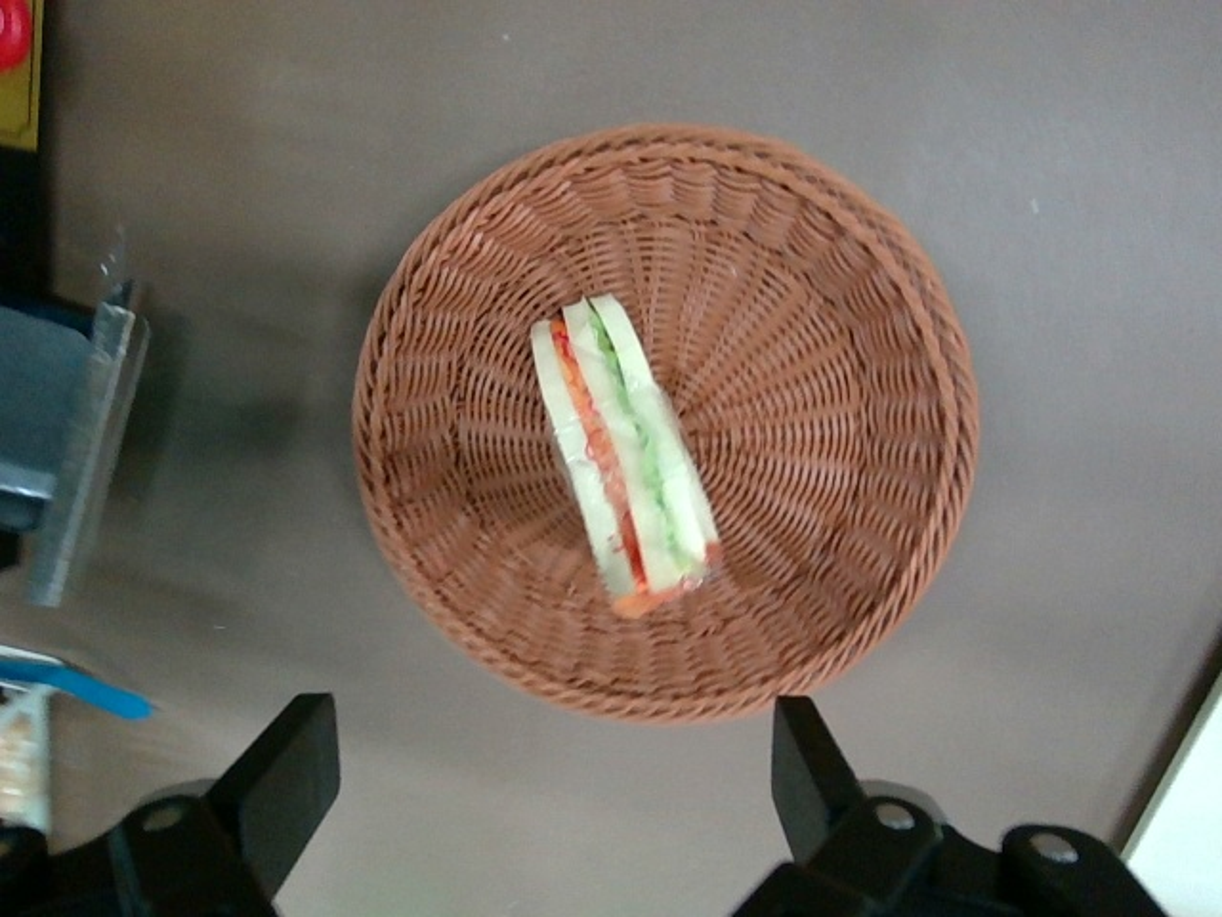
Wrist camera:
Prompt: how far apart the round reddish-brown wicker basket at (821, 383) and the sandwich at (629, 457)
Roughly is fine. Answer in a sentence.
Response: The real-world distance between the round reddish-brown wicker basket and the sandwich is approximately 121 millimeters.

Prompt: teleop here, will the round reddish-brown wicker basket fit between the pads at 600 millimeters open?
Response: Yes

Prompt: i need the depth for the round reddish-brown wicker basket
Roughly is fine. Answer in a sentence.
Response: The round reddish-brown wicker basket is at a depth of 370 millimeters.

